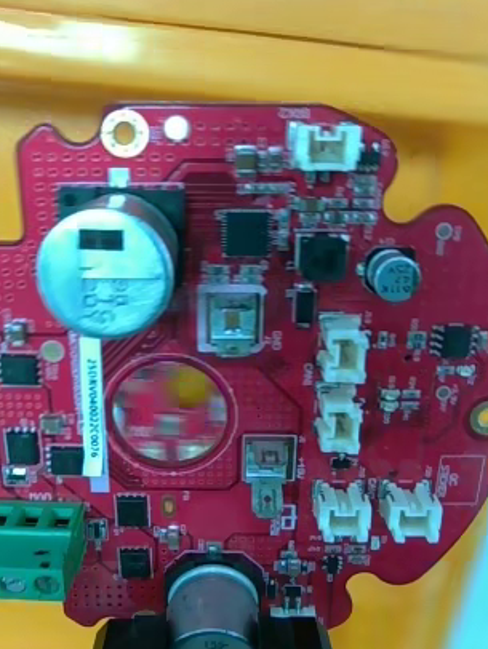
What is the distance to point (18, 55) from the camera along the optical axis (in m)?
0.15

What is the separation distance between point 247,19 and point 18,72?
2.33 inches

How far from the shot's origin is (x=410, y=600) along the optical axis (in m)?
0.23

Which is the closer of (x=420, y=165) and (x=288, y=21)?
(x=288, y=21)

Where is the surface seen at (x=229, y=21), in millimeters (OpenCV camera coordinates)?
(-4, -75, 156)

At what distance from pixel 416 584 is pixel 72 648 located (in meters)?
0.18

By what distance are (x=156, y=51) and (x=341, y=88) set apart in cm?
4.8

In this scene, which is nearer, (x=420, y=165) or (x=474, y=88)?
(x=474, y=88)

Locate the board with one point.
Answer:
(232, 373)

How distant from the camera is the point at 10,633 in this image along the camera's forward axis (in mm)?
294

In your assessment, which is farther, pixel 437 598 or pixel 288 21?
pixel 437 598

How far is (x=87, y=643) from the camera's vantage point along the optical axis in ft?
0.98

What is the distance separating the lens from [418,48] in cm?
16.3

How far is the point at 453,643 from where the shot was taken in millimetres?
326

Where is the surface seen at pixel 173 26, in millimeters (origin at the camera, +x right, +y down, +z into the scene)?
(-17, -73, 156)

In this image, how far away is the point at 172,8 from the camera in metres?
0.15

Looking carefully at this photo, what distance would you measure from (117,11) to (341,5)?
5.5cm

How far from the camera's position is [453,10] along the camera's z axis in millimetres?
160
